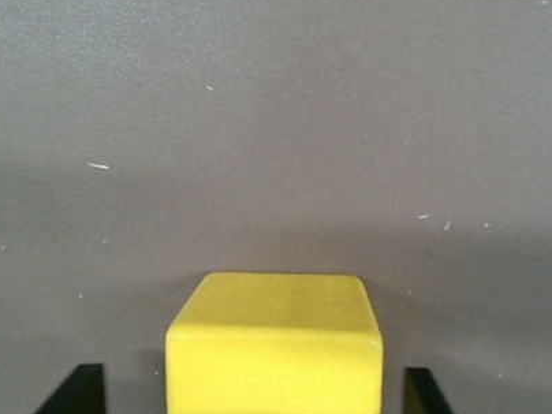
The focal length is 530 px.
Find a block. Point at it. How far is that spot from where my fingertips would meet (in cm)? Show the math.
Where the fingertips would meet: pixel (259, 383), depth: about 16.4 cm
Block: pixel (273, 355), depth: about 11.0 cm
Forward = object depth - fingertip depth = 11.0 - 16.4 = -5.4 cm
Right of the fingertips: about 0.7 cm
Down from the fingertips: about -2.5 cm
Straight-line distance = sqrt(forward^2 + right^2 + down^2) = sqrt((-5.4)^2 + 0.7^2 + (-2.5)^2) = 6.0 cm
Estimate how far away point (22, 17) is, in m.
0.163
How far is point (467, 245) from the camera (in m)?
0.161
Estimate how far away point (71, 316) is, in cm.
17.2
